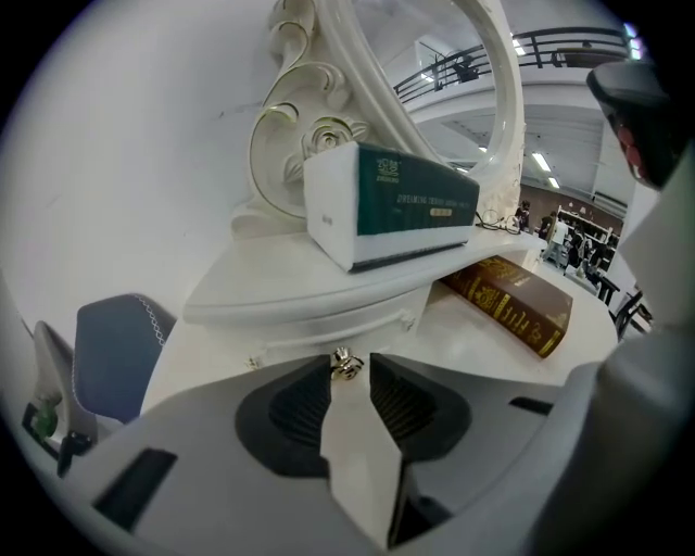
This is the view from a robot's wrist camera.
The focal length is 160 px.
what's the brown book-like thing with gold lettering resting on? the white tabletop
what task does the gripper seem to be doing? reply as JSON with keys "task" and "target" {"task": "reaching for or working the drawer", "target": "drawer front of the white dresser"}
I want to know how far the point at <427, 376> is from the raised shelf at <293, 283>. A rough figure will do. 9 cm
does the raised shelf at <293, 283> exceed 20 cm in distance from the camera No
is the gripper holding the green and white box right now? no, it isn't
